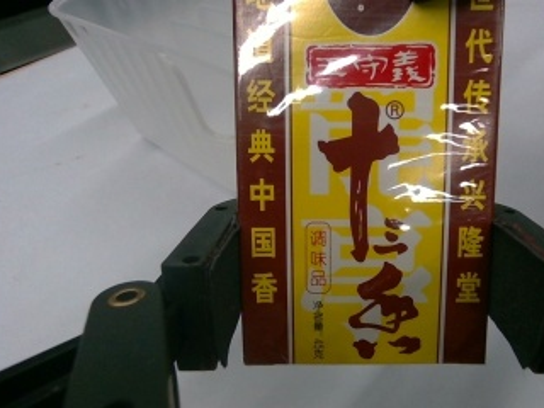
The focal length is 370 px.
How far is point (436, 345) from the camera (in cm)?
8.4
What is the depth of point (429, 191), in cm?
8.0
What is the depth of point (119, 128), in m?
0.285
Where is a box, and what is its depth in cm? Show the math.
Position in the image: (368, 89)
Opposite edges: (238, 181), (493, 181)
Apparent span = 493 - 238 = 255 px
True span ≈ 5.6 cm
Depth = focal length × true span / apparent span = 370 × 5.6 / 255 = 8.1 cm
